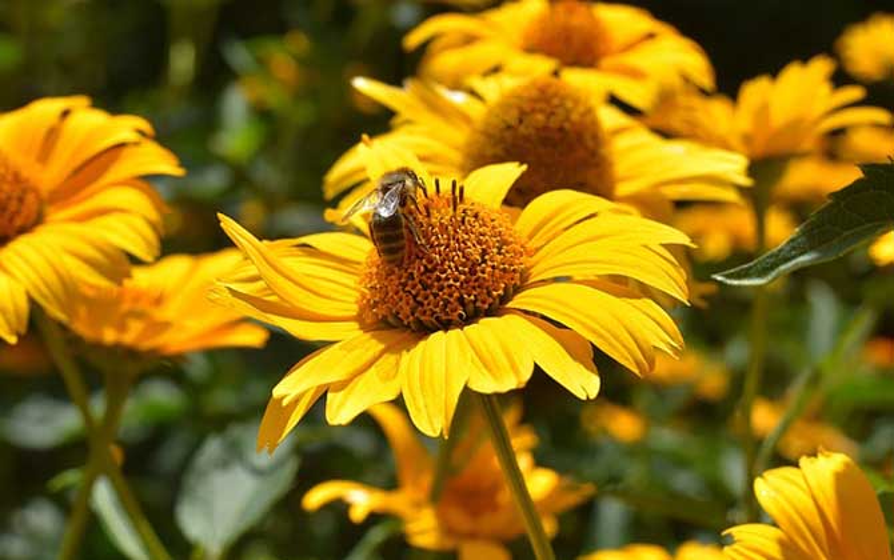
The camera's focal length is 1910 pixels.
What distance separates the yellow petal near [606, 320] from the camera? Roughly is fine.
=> 25 centimeters
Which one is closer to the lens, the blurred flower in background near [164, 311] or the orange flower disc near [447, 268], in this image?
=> the orange flower disc
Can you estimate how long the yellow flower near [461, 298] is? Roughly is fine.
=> 6 centimeters
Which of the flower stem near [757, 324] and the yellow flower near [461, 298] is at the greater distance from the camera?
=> the flower stem
